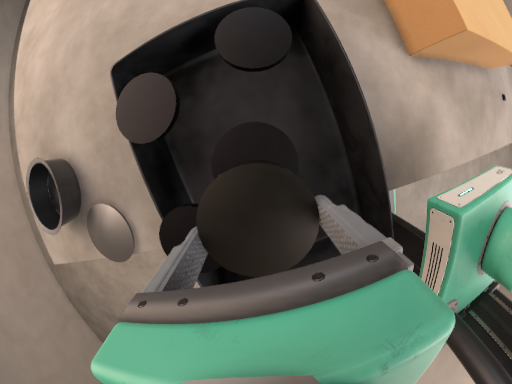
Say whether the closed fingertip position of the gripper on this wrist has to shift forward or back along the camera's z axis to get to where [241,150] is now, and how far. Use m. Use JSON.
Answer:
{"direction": "forward", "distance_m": 0.059}

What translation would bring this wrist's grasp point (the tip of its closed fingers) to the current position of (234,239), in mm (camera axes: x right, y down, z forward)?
(-21, 11, -15)

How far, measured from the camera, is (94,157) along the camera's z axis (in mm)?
385

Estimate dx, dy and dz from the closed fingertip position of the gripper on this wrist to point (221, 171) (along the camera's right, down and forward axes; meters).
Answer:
(-0.046, -0.055, 0.065)

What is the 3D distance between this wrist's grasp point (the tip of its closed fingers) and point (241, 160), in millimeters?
94

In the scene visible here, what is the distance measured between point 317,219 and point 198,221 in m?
0.100

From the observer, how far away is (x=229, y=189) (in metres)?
0.158

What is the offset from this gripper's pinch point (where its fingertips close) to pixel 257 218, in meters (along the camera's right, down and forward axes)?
(-0.002, -0.008, -0.020)

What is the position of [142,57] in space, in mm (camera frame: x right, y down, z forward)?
(-186, -220, 245)

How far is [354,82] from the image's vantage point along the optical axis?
236 mm

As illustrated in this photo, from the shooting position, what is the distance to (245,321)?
5.1 cm

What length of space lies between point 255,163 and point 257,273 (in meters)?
0.100

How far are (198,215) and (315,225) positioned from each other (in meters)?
0.098

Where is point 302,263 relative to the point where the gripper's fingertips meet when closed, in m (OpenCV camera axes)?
(0.086, 0.108, 0.184)

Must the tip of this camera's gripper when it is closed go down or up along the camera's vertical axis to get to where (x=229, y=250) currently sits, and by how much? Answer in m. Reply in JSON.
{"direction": "down", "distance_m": 0.022}

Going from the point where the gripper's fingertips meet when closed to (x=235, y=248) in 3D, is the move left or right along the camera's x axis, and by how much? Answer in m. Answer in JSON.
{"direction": "left", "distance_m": 0.021}

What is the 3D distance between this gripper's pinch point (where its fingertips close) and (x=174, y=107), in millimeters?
179

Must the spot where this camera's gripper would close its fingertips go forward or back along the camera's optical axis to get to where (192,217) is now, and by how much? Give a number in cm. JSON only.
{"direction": "forward", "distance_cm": 8.0}

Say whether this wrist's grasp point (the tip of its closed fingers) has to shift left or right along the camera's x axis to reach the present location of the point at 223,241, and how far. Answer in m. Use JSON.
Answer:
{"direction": "left", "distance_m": 0.031}

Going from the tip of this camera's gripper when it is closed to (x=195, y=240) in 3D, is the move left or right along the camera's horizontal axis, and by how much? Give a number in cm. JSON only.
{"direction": "left", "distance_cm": 5.2}
